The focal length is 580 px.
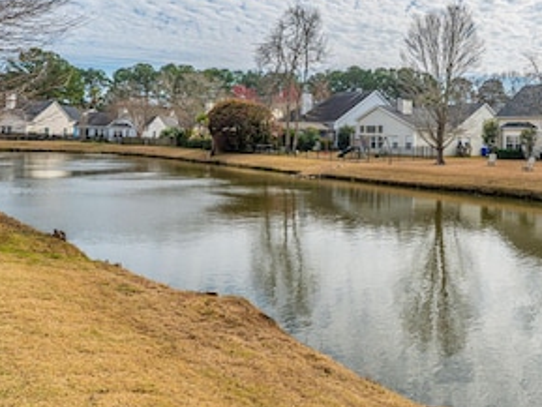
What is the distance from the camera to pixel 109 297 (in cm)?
737

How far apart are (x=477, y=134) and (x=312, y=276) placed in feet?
123

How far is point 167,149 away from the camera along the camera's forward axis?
177 feet

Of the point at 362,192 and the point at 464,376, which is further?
the point at 362,192

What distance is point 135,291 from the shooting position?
7.84m

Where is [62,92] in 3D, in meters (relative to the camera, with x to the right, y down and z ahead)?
(-2.61, -1.42, 7.57)

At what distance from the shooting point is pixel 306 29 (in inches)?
1806

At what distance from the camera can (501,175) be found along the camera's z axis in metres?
25.8

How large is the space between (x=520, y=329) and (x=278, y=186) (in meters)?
19.6

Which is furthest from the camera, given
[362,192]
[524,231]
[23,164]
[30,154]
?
[30,154]

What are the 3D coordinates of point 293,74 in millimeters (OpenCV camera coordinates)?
(1963, -10832, 48030)

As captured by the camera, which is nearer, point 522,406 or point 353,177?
point 522,406

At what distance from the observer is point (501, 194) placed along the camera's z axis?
22172 mm

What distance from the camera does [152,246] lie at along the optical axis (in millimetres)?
12815

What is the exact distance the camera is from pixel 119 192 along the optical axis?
23.7m

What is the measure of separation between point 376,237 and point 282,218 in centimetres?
368

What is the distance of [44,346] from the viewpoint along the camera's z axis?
488 centimetres

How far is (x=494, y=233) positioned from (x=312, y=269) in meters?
6.34

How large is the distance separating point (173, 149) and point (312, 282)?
149 ft

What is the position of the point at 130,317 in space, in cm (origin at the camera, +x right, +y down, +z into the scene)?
(-150, 122, 652)

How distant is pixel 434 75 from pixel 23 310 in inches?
1220

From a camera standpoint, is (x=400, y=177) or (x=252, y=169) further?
(x=252, y=169)

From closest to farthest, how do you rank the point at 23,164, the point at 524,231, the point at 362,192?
the point at 524,231 < the point at 362,192 < the point at 23,164
